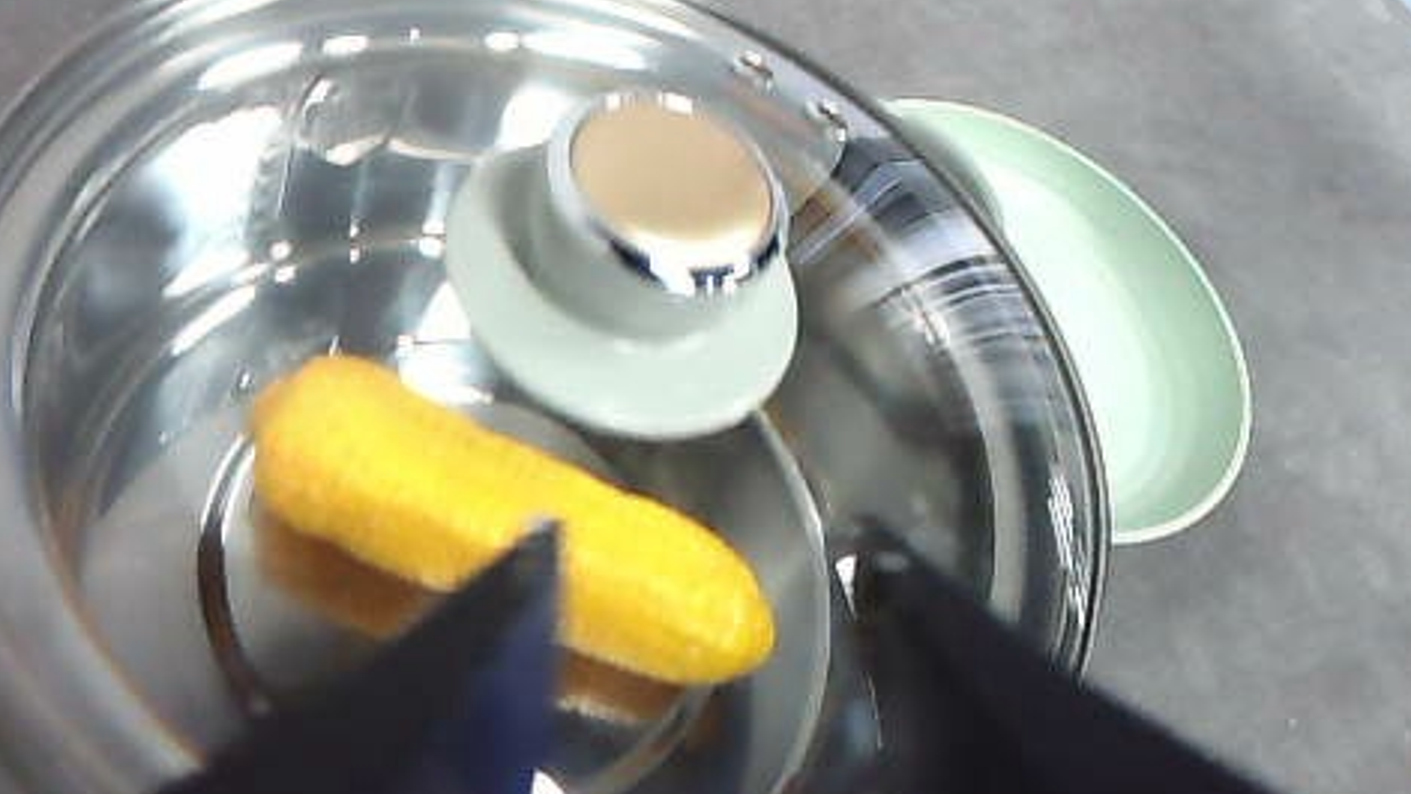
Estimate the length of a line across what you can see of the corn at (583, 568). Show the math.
Actual size ≈ 13.1 cm
Edges: (257, 407), (764, 658)
Size in the image = √((764 - 257)² + (658 - 407)²) = 566 px
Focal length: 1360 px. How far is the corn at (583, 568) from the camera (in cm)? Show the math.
Depth = focal length × actual size / size in the image = 1360 × 13.1 / 566 = 31.5 cm
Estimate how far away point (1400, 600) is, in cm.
51.9
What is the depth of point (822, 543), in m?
0.357
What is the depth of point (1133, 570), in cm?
48.2
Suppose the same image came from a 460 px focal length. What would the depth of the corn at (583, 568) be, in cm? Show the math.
Depth = focal length × actual size / size in the image = 460 × 13.1 / 566 = 10.6 cm
